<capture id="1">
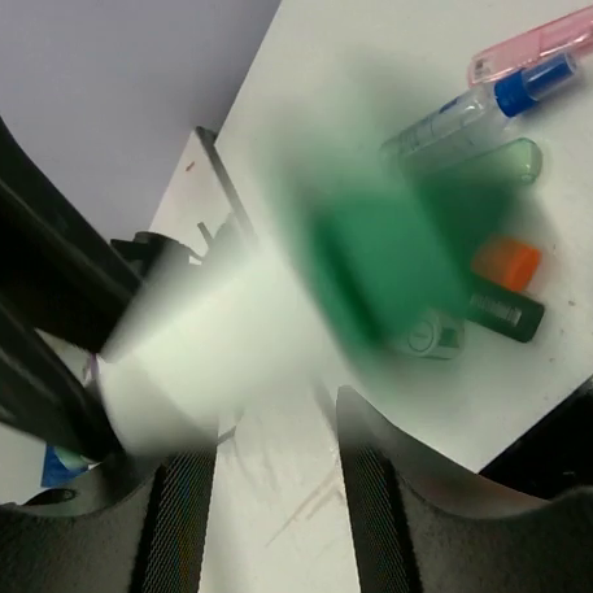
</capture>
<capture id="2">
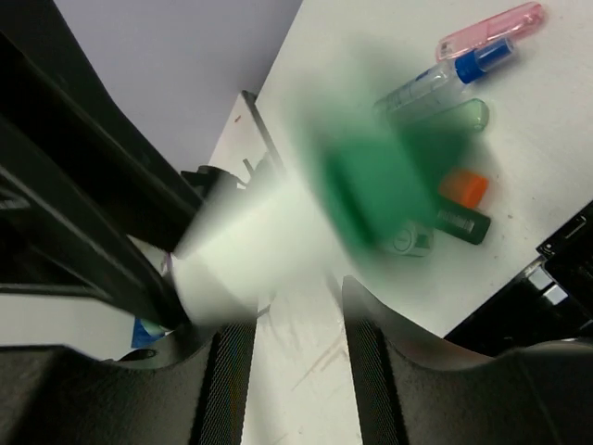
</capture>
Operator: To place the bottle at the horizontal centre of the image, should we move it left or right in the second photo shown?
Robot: left
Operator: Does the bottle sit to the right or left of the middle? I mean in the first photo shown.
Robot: right
